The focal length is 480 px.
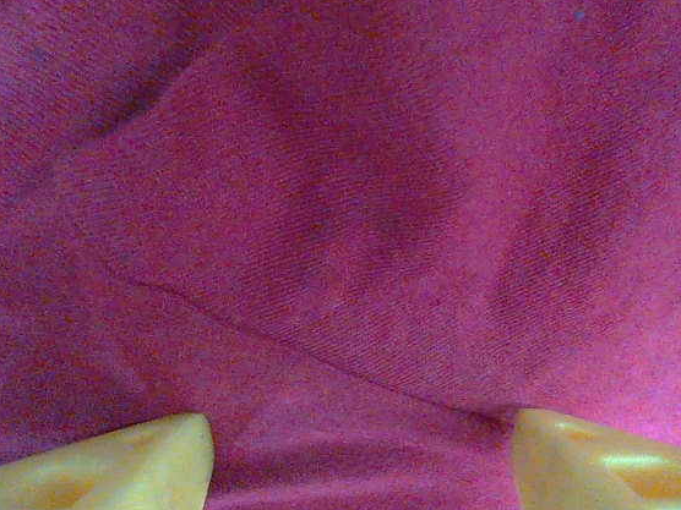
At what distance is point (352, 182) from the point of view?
0.08 meters

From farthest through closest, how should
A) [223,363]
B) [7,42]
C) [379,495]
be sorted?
[379,495], [223,363], [7,42]

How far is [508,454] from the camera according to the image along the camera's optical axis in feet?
0.34

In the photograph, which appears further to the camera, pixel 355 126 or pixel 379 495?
pixel 379 495

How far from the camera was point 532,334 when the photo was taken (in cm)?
8.8

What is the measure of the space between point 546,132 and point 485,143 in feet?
0.04

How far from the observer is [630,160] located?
80 mm

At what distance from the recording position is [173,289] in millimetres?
78

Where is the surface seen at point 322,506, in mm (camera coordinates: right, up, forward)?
(-4, -54, 103)

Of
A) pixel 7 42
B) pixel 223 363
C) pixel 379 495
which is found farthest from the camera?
pixel 379 495

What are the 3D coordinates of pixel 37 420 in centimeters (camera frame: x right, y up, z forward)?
(-5.2, -2.9, 8.3)

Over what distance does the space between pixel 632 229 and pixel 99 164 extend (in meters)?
0.09

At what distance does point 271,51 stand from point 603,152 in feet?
0.19

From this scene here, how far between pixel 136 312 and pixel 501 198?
0.209 feet

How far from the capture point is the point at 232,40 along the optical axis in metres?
0.07

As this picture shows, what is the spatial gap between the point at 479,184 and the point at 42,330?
75mm

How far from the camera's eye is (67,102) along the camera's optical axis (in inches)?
2.60

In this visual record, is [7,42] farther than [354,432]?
No

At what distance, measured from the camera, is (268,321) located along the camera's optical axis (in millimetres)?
79

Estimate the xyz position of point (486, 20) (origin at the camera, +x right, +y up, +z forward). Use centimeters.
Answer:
(2.2, 3.5, 7.1)

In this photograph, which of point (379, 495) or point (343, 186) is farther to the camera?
point (379, 495)

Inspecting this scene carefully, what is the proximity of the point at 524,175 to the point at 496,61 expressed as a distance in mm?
19

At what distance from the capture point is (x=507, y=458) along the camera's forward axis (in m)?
0.10
